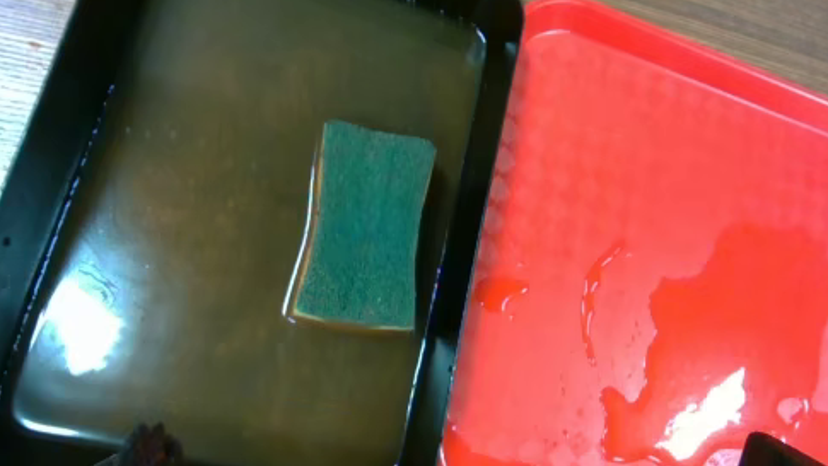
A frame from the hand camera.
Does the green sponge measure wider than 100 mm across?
nope
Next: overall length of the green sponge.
91 mm
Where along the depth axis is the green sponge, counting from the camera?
244 mm
